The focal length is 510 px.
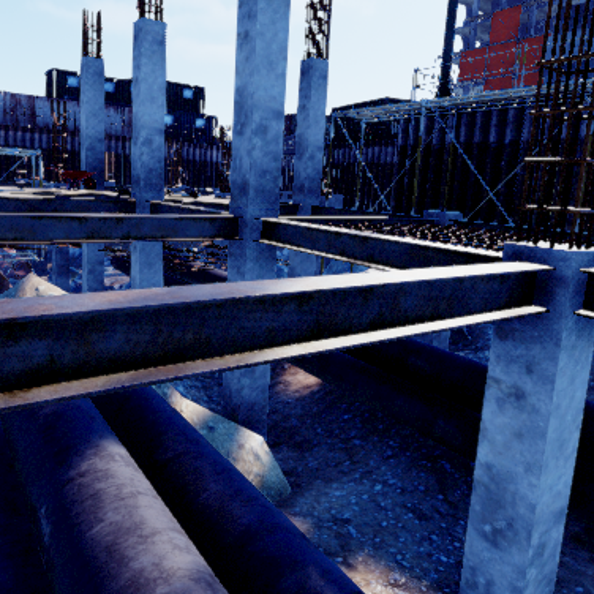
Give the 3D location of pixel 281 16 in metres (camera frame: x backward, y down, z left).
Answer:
(-7.63, -4.40, 0.24)

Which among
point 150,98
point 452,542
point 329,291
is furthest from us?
point 150,98

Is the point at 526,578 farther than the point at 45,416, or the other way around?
the point at 45,416

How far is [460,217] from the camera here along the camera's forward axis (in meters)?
11.3

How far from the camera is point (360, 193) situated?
99.4 ft

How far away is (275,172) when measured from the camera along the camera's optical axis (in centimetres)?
817

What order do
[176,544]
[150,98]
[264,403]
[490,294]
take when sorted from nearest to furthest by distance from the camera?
[176,544] → [490,294] → [264,403] → [150,98]

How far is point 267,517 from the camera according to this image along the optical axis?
14.2ft

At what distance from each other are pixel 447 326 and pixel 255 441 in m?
5.57

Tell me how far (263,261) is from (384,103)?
80.3 ft

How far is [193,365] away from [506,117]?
1472 centimetres

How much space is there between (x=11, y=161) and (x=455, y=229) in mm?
30833

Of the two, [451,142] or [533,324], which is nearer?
[533,324]

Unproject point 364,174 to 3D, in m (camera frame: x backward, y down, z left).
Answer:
(-30.04, -7.43, -3.94)

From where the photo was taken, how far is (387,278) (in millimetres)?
3250

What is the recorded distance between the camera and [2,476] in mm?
5251

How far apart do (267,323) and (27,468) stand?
332 cm

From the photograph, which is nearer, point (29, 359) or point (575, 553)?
point (29, 359)

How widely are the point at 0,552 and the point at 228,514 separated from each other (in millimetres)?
1932

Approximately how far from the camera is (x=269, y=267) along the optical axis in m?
8.51

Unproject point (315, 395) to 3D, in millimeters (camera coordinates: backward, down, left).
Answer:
(-11871, 2225, -388)

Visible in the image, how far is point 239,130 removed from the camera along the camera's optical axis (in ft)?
26.4

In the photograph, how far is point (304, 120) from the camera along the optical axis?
14537 mm
